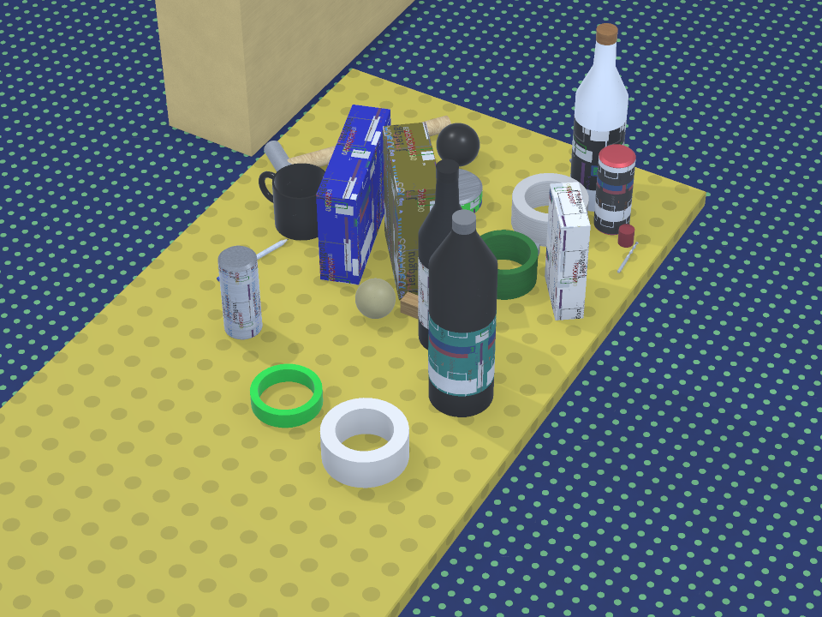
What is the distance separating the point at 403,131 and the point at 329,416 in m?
0.445

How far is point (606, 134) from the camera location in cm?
278.7

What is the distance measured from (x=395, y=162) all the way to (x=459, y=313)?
0.305 meters

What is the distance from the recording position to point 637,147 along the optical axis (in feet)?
13.146

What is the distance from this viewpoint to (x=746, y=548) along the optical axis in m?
3.217

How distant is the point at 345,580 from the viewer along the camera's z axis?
2371 mm

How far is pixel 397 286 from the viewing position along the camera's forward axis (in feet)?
8.984

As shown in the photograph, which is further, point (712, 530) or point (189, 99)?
point (189, 99)

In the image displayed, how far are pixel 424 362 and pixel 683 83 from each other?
171.6 cm

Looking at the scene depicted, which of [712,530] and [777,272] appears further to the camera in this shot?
[777,272]

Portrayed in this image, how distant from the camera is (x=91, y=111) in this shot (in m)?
4.107

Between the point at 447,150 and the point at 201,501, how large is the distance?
0.740 metres

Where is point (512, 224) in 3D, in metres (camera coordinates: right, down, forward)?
(0.150, -0.123, 2.856)

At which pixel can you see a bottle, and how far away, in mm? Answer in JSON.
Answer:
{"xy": [598, 111], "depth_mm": 2759}

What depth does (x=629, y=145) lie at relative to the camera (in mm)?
4013

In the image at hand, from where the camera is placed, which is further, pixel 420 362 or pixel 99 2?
pixel 99 2

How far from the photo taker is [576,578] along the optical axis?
317.2 centimetres

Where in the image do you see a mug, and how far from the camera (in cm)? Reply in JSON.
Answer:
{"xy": [294, 199], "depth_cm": 278.6}

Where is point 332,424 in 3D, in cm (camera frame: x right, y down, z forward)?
(-10.1, 15.0, 249.8)
